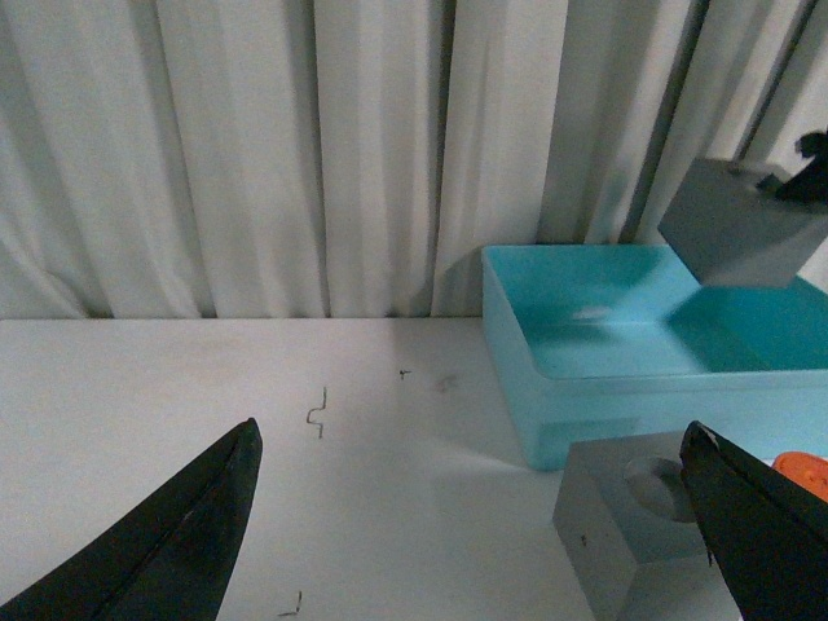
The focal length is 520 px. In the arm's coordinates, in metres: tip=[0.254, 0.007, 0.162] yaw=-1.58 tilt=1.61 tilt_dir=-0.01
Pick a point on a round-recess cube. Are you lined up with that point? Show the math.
Round-recess cube: at (634, 519)
Spot straight below the gripper: below the picture
Offset right in the picture ~ 0.125 m
Offset up in the picture ~ 0.125 m
Picture right, in the arm's axes = (cos(yaw), sin(yaw)) = (cos(-1.58), sin(-1.58)) = (-0.009, -1.000)
Picture up, in the arm's axes = (-sin(yaw), cos(yaw)) = (1.000, -0.009)
Move = offset right * picture right + offset up * picture up = 0.125 * (-0.009, -1.000) + 0.125 * (1.000, -0.009) = (0.124, -0.126) m
Target = tip + move = (0.254, 0.007) + (0.124, -0.126) = (0.378, -0.119) m
Distance to move = sqrt(0.124**2 + (-0.126)**2) = 0.177 m
Lined up (within 0.02 m)? 0.177 >= 0.02, so no
